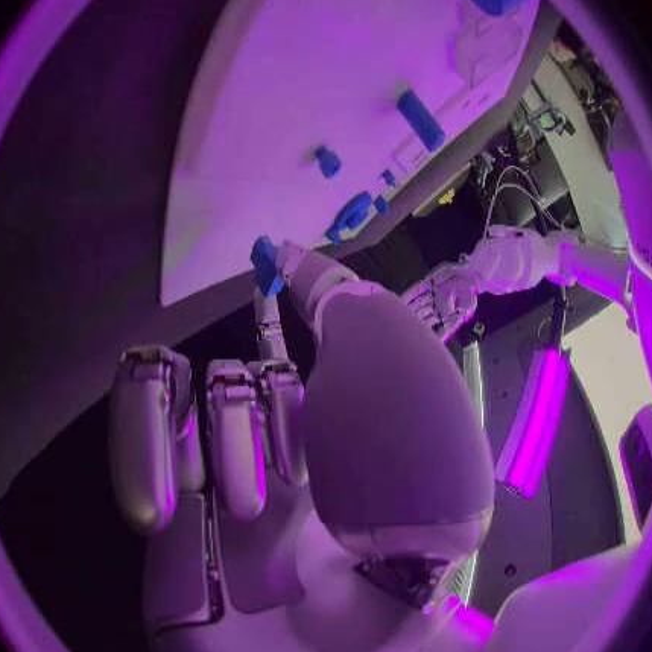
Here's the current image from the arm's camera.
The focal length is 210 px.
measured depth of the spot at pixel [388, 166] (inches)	8.8
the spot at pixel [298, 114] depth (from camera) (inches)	3.1
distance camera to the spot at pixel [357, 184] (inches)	8.5
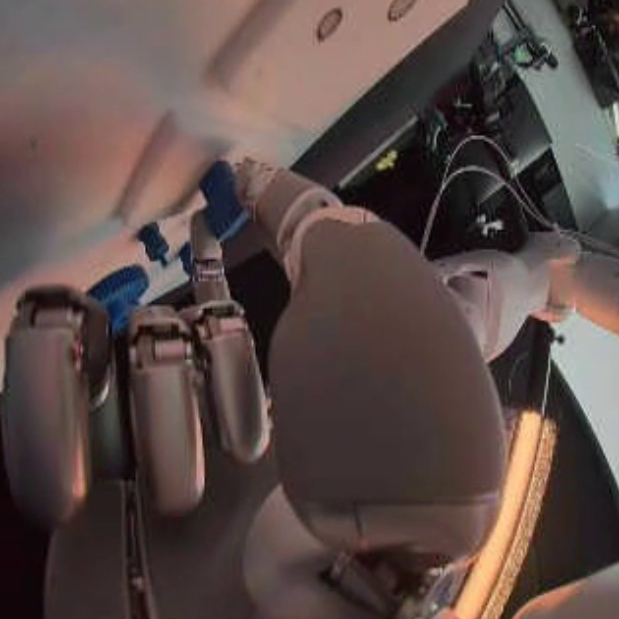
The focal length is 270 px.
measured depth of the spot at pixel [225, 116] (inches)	3.7
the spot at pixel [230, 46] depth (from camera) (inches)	2.6
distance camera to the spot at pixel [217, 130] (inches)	3.8
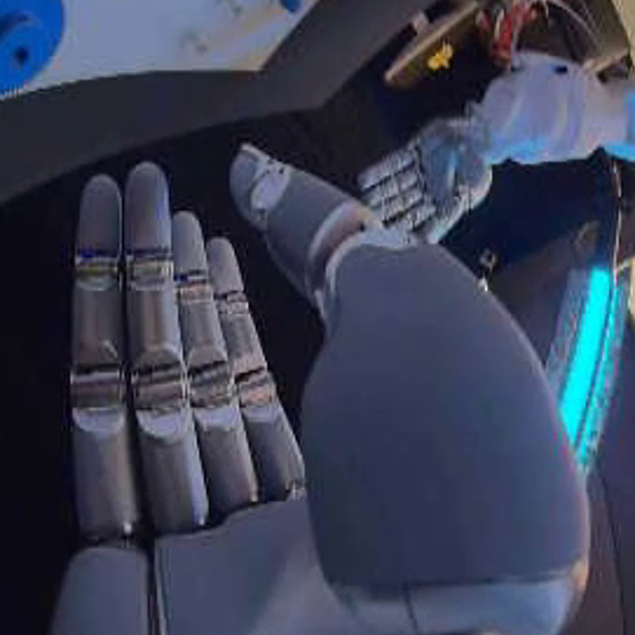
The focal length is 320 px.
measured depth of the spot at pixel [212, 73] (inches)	12.1
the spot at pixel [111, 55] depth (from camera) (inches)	6.8
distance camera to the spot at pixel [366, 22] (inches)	17.7
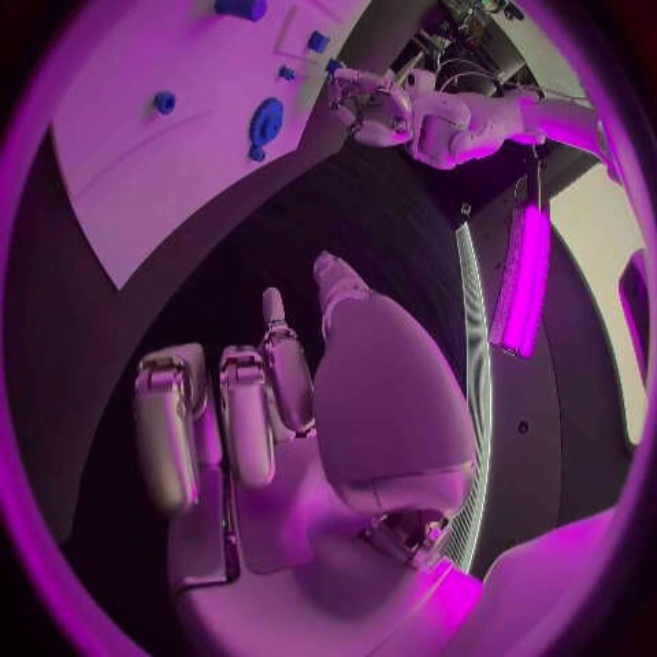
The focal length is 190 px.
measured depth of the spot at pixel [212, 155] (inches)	6.2
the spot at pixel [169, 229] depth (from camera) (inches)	6.5
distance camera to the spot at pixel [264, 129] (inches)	7.4
